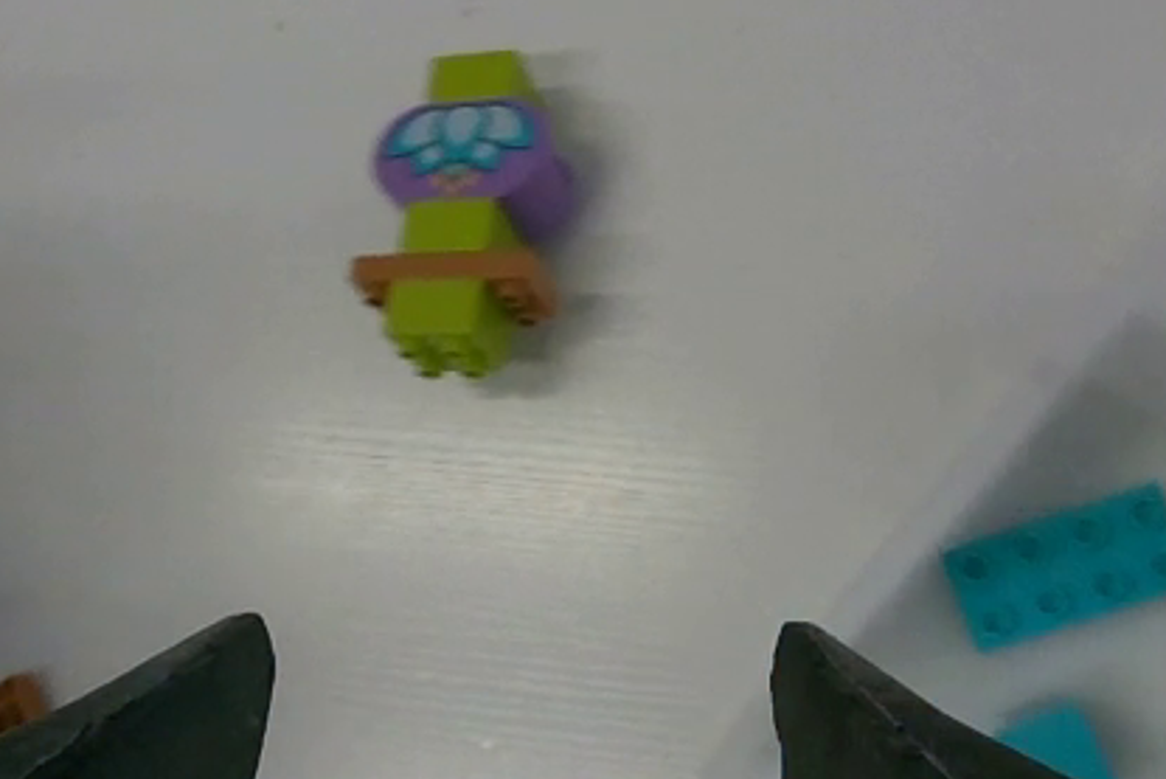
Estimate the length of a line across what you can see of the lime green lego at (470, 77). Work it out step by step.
True size ~ 3.4 cm
Endpoints: (431, 77), (529, 77)
Apparent size = 529 - 431 = 98 px
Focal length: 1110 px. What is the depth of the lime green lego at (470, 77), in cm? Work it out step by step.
Depth = focal length * true size / apparent size = 1110 * 3.4 / 98 = 38.5 cm
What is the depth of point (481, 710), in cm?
38.6
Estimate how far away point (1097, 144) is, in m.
0.34
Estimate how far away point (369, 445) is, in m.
0.41
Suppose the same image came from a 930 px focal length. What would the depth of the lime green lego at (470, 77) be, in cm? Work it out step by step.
Depth = focal length * true size / apparent size = 930 * 3.4 / 98 = 32.3 cm
